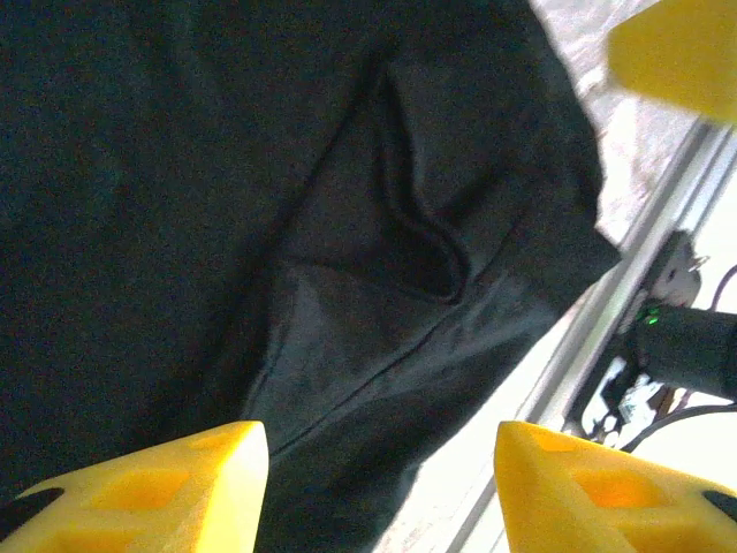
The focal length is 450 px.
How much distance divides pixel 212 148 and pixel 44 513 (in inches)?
4.94

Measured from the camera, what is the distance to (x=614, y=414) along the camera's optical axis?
34.0 centimetres

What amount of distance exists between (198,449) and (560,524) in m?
0.058

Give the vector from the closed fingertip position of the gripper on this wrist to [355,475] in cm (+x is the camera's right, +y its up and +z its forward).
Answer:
(-0.9, -5.1, 10.3)

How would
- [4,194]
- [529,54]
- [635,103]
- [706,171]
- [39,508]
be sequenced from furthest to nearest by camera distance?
[706,171], [635,103], [529,54], [4,194], [39,508]

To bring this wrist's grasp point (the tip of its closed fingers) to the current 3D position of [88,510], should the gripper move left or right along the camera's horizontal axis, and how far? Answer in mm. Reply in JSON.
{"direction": "left", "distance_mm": 39}

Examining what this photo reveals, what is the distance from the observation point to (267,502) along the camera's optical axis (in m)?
0.174

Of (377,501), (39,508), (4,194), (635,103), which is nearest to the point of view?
(39,508)

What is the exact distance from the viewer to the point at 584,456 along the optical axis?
0.240 ft

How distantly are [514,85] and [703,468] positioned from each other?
463mm

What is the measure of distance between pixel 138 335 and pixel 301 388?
58 millimetres

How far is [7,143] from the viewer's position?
127mm

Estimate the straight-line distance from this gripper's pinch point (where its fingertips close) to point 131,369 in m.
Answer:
0.097

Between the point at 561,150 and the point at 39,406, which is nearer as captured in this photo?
the point at 39,406

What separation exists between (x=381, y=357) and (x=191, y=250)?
0.085 meters

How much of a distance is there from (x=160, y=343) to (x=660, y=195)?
38.2cm

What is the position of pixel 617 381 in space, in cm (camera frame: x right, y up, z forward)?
(18.3, -7.9, 33.7)

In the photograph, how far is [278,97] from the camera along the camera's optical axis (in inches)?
6.71

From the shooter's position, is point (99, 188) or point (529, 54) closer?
point (99, 188)

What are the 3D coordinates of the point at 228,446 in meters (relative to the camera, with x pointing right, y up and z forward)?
(-0.025, -0.029, 0.078)

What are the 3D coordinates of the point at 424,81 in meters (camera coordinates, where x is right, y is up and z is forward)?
(0.023, 0.090, 0.207)

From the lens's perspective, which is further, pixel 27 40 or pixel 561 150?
pixel 561 150

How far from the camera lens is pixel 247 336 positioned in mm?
159

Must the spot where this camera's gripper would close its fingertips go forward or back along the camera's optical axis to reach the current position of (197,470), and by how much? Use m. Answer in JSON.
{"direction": "back", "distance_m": 0.023}

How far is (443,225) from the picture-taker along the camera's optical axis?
0.581 ft

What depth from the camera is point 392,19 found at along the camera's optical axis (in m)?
0.197

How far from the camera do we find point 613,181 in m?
0.320
